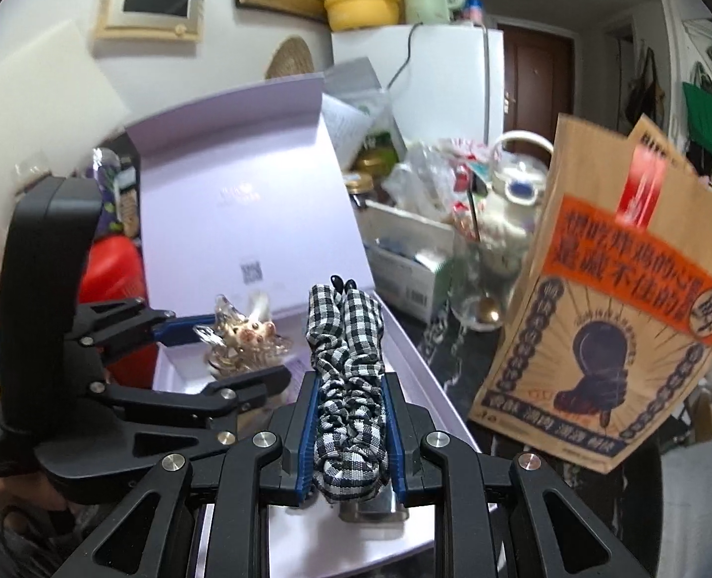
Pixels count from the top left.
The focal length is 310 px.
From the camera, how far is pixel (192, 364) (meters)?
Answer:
0.267 m.
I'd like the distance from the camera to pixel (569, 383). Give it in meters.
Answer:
0.158 m.
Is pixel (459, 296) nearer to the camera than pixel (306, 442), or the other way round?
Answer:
Pixel (306, 442).
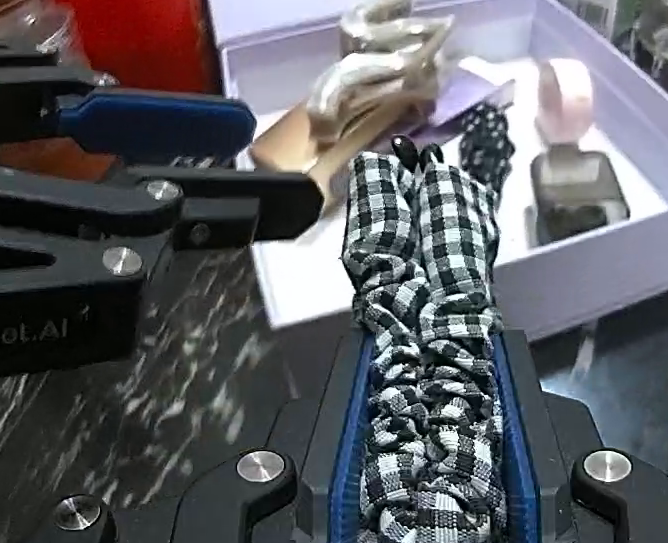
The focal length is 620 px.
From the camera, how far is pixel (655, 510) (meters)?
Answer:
0.065 m.
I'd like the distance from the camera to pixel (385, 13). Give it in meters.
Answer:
0.304 m.
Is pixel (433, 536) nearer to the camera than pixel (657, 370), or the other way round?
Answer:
Pixel (433, 536).
